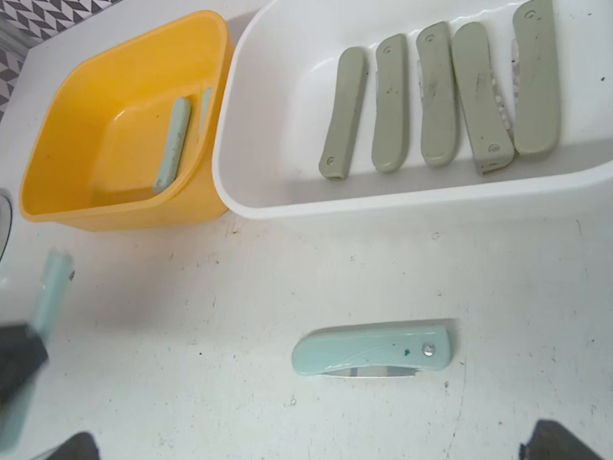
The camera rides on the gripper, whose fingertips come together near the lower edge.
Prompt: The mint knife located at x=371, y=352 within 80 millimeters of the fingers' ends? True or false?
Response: False

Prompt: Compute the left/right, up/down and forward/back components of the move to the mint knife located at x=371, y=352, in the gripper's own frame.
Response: Right by 48 millimeters; down by 88 millimeters; forward by 120 millimeters

